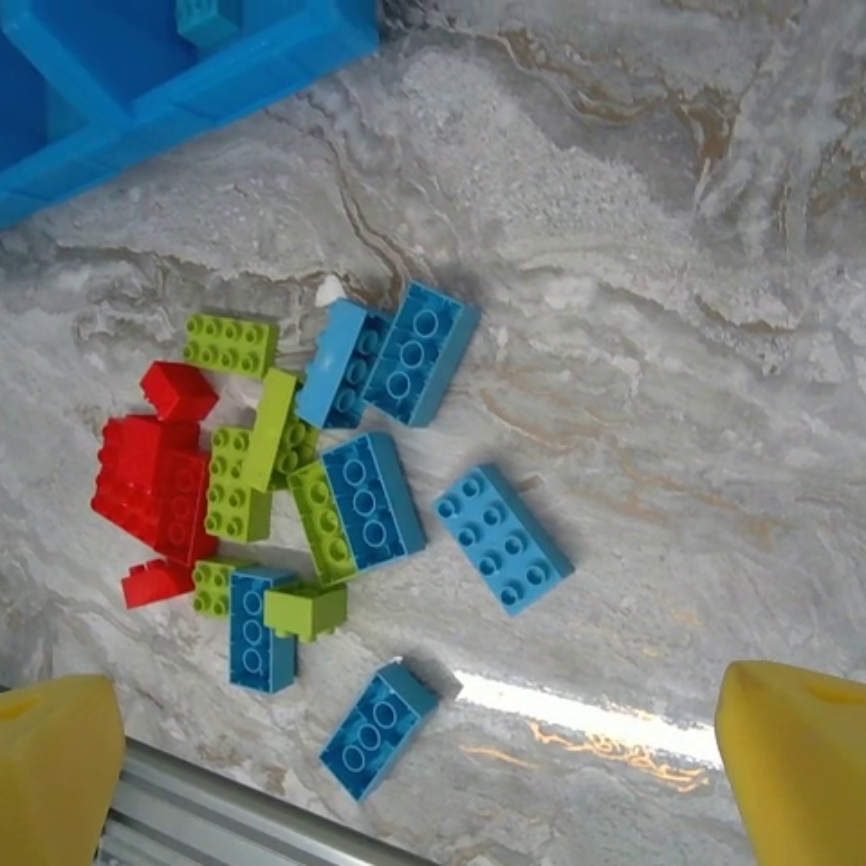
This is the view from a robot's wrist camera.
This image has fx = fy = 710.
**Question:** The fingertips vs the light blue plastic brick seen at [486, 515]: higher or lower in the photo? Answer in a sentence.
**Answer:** In the photo, the fingertips appear lower than the light blue plastic brick seen at [486, 515].

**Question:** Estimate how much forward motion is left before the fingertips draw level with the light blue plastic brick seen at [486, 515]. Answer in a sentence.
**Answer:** The gripper's remaining advance to be level with the light blue plastic brick seen at [486, 515] is 0.202 m.

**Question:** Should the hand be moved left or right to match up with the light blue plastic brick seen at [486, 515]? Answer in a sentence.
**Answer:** To line up with the light blue plastic brick seen at [486, 515], the gripper must shift right.

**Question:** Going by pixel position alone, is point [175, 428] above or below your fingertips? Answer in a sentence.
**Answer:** Point [175, 428] appears above the fingertips in the image.

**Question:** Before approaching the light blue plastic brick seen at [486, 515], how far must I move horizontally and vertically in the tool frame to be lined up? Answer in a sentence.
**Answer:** In gripper coordinates, pointing the fingers straight at the light blue plastic brick seen at [486, 515] calls for a shift of 0.034 m to the right and 0.097 m down.

